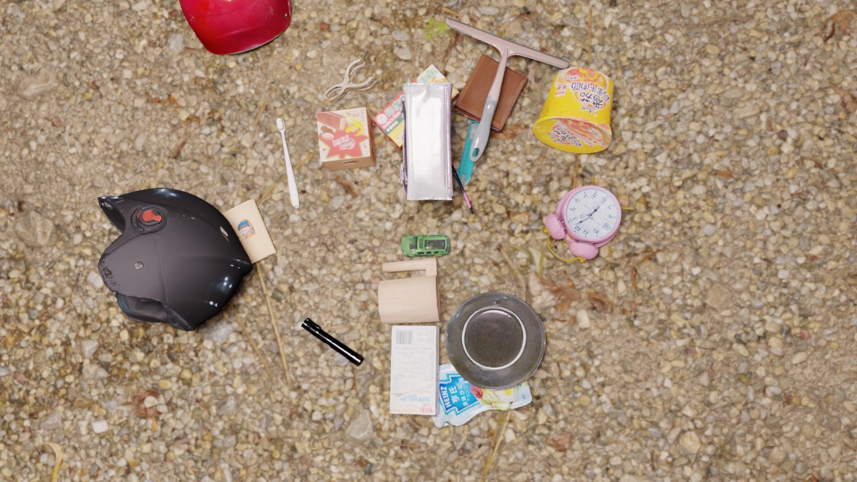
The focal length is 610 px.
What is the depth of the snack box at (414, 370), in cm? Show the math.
Edge pixels: (416, 325), (413, 414)
Actual size ≈ 16.1 cm
Apparent size = √((416 - 413)² + (414 - 325)²) = 89 px
Distance from the camera = focal length · actual size / apparent size = 610 · 16.1 / 89 = 110.3 cm
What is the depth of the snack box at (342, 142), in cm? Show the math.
Edge pixels: (342, 109), (349, 169)
Actual size ≈ 11.1 cm
Apparent size = √((349 - 342)² + (169 - 109)²) = 60 px
Distance from the camera = focal length · actual size / apparent size = 610 · 11.1 / 60 = 112.8 cm
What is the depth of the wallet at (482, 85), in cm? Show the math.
Edge pixels: (507, 67), (477, 121)
Actual size ≈ 11.6 cm
Apparent size = √((507 - 477)² + (121 - 67)²) = 62 px
Distance from the camera = focal length · actual size / apparent size = 610 · 11.6 / 62 = 114.1 cm
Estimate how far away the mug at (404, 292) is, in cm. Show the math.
Edge pixels: (407, 260), (407, 323)
Actual size ≈ 11.5 cm
Apparent size = 323 - 260 = 63 px
Distance from the camera = focal length · actual size / apparent size = 610 · 11.5 / 63 = 111.3 cm
